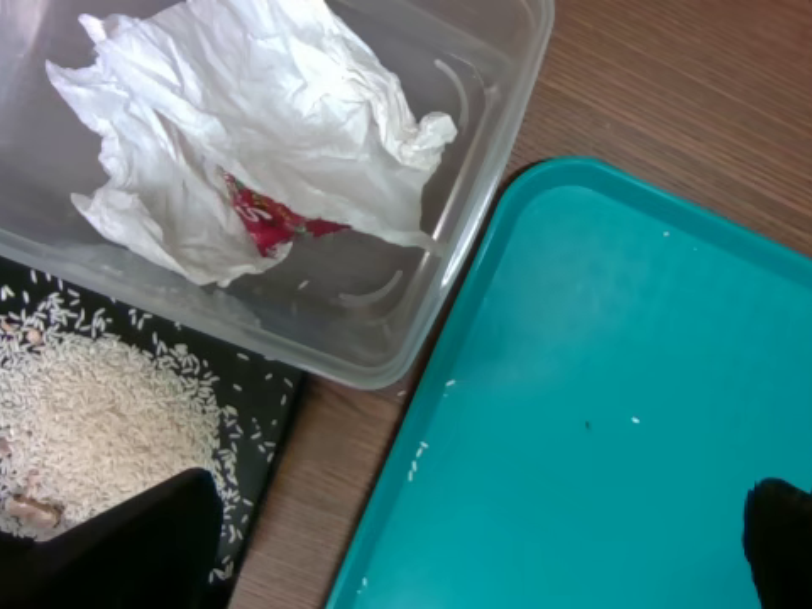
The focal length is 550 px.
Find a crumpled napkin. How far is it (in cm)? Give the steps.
Position in the image: (264, 117)
Endpoints: (98, 159), (411, 114)
Size in the image = √((411 − 98)² + (159 − 114)²) = 316 px
True size ≈ 16.3 cm
Depth = focal length × true size ÷ size in the image = 550 × 16.3 ÷ 316 = 28.4 cm
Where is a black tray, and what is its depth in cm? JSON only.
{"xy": [256, 442], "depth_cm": 32.4}
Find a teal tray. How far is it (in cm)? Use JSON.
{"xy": [653, 373], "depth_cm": 34.4}
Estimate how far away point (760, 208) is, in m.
0.345
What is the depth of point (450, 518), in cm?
34.1
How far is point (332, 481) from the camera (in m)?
0.334
